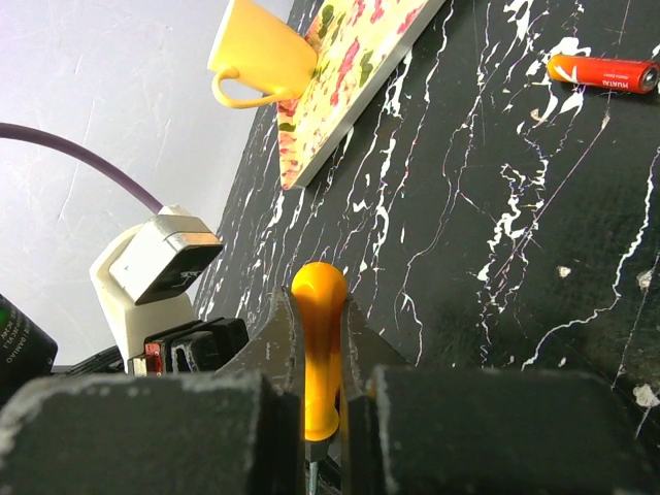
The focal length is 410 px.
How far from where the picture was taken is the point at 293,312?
113 millimetres

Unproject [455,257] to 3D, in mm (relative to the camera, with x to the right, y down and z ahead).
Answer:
(61, 3, 202)

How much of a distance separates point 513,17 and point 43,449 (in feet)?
0.849

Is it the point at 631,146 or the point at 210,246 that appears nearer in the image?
the point at 631,146

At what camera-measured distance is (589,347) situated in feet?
0.453

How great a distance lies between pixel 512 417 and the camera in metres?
0.035

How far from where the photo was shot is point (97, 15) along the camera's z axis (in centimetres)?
56.0

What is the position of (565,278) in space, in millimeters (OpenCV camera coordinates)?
(87, 10, 151)

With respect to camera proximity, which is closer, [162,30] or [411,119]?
[411,119]

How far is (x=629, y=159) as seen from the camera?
0.144m

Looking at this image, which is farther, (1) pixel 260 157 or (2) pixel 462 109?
(1) pixel 260 157

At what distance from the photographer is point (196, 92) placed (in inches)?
24.86

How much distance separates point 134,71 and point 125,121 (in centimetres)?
7.4

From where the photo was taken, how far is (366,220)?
281mm

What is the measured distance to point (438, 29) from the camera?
0.270 m

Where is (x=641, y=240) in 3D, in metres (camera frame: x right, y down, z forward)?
(0.103, -0.004, 0.133)

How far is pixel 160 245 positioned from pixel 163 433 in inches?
6.49

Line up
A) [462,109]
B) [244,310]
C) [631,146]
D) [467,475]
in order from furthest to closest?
[244,310] > [462,109] > [631,146] > [467,475]

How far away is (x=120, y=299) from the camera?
0.187 m

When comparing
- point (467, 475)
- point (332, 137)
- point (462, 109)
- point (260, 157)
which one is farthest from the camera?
point (260, 157)

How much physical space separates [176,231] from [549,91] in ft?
0.596

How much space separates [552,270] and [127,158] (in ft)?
2.024

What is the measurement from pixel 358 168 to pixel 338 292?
202 mm
